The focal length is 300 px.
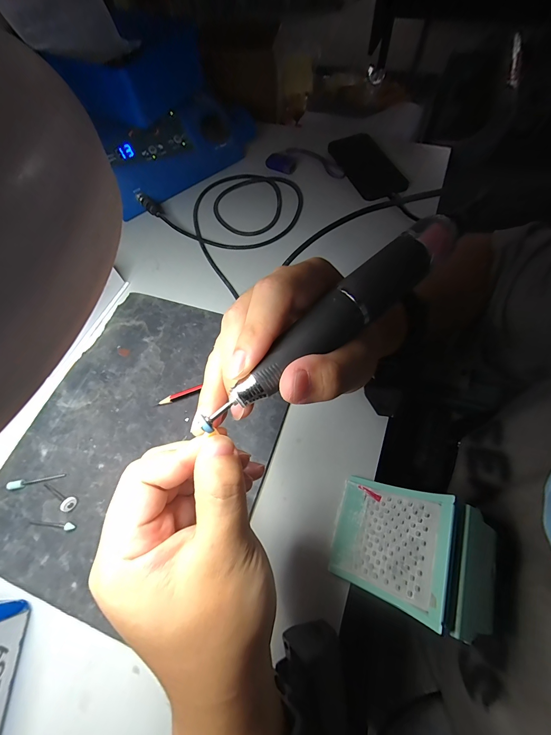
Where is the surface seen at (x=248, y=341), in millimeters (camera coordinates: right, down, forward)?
(-12, -12, 134)

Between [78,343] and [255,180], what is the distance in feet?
1.167

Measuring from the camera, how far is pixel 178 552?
5.21 inches

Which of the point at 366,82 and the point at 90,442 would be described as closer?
the point at 90,442

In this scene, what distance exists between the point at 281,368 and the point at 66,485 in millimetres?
262

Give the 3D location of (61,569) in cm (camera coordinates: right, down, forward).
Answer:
(-17.7, 16.7, 24.4)

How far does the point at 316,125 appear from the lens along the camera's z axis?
768mm

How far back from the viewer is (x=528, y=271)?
10.41 inches

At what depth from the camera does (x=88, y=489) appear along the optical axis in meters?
0.272

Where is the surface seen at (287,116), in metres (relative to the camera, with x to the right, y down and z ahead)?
(0.030, -0.600, 0.707)

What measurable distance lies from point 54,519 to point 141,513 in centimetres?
20.2

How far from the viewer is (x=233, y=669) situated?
0.391 feet

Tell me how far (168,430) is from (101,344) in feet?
0.455

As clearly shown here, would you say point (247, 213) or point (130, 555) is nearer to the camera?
point (130, 555)

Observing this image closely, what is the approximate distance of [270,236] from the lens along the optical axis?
408 millimetres

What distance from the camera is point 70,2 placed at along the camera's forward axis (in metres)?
0.411

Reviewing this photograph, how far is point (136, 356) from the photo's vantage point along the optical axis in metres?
0.332

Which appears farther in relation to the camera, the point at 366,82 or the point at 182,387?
the point at 366,82

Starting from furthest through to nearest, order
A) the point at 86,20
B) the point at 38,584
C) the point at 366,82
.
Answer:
the point at 366,82
the point at 86,20
the point at 38,584

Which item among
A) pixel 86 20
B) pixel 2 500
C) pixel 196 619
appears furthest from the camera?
pixel 86 20

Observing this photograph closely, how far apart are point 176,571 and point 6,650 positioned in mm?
205

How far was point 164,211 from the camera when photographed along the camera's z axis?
0.450m

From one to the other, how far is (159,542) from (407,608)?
6.43 inches
